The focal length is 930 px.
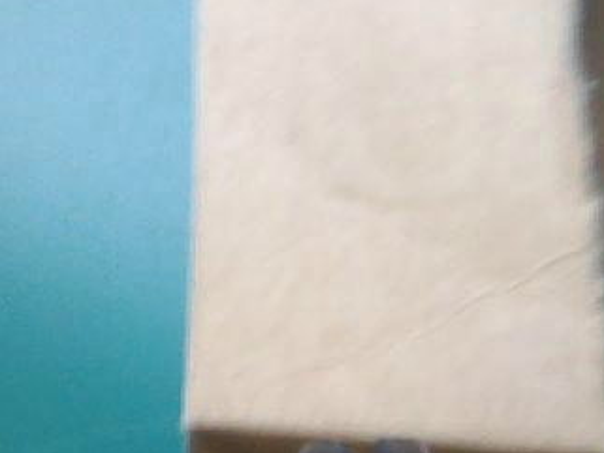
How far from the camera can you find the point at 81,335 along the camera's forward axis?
44.9cm

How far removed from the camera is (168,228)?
0.442 m

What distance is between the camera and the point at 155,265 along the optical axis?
1.448 feet

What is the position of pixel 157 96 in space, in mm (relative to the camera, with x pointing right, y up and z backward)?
(-70, 63, -458)

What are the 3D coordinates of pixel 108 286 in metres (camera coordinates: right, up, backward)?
(-0.092, -0.029, -0.449)

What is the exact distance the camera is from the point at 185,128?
44.8 cm

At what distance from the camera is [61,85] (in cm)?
48.2

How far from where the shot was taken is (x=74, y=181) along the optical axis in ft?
1.537

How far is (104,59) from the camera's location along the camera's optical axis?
474 mm

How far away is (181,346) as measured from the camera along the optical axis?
1.400 feet

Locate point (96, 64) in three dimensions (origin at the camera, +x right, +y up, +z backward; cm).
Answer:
(-10.2, 8.0, -47.5)

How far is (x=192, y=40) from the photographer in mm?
453
